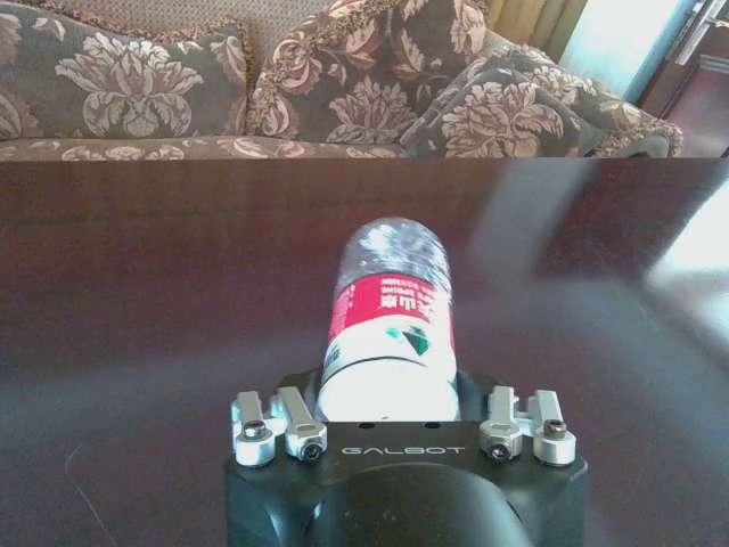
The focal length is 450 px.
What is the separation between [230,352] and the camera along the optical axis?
24.4 cm

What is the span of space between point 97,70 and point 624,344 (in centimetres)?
121.1

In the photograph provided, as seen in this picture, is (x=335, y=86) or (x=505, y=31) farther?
(x=505, y=31)

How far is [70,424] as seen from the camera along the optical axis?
0.20 m

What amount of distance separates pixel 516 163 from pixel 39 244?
454mm

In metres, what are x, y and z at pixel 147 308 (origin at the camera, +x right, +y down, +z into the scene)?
(-0.123, 0.016, 0.252)

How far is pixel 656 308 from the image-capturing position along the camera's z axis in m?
0.36

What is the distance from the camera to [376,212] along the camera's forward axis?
1.213 feet

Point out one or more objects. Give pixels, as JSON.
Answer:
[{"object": "bottle", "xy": [390, 331]}]

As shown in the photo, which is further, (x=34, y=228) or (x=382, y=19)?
(x=382, y=19)

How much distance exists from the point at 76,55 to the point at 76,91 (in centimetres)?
7.9

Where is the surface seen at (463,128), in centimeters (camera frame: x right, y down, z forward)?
(25.1, -39.1, 116.0)

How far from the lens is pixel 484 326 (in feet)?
0.97

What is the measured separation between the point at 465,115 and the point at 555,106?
219 mm

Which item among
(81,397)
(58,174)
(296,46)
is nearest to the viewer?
(81,397)

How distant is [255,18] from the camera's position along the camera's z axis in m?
1.30

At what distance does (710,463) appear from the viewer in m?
0.26

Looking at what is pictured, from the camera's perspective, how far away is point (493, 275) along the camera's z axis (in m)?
0.34
